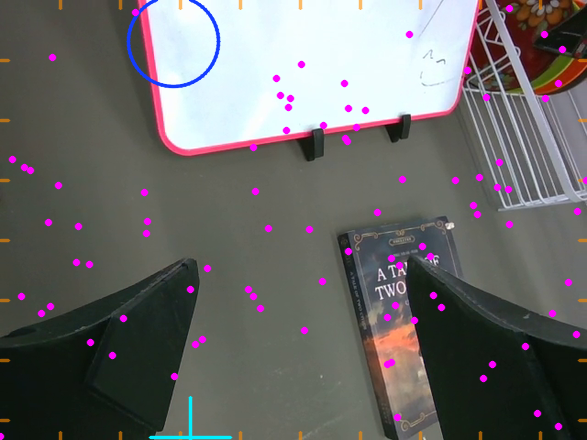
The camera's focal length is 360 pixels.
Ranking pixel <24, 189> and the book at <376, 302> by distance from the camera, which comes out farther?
book at <376, 302>

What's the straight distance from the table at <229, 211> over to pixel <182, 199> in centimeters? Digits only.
4.4

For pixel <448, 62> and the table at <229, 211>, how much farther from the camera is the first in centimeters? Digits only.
12.0

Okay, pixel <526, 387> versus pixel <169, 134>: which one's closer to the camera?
pixel <526, 387>

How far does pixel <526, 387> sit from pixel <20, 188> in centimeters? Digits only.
33.1

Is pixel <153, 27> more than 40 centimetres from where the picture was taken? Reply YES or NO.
NO

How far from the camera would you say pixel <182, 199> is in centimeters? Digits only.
32.6

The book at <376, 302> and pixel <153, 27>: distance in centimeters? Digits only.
31.5

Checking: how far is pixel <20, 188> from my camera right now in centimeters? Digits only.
27.1

